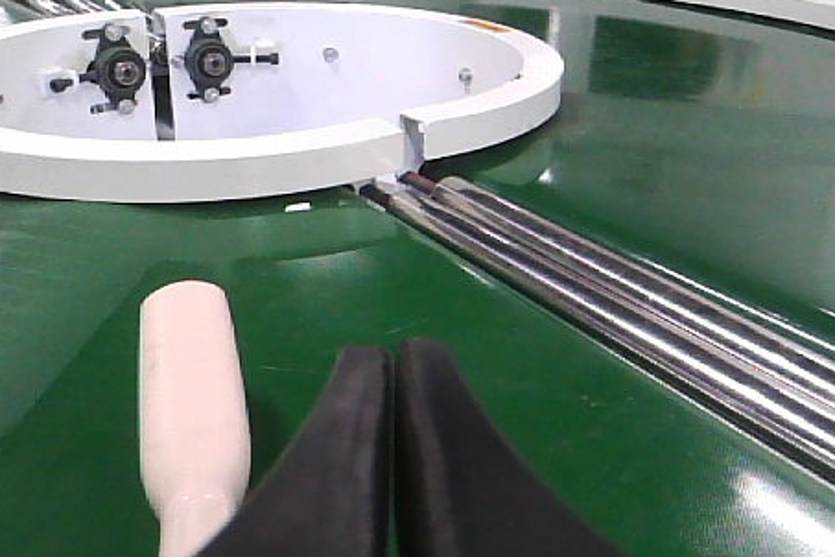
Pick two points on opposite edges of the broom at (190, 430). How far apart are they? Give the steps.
True size ≈ 4.0 cm
Opposite edges: (138, 433), (249, 428)
Size in pixels = √((249 - 138)² + (433 - 428)²) = 111 px
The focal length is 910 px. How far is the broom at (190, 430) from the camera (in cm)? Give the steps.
Depth = focal length · true size / size in pixels = 910 · 4.0 / 111 = 32.8 cm
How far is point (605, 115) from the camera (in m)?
0.886
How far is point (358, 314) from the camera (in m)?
0.505
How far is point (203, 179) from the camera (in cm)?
63.3
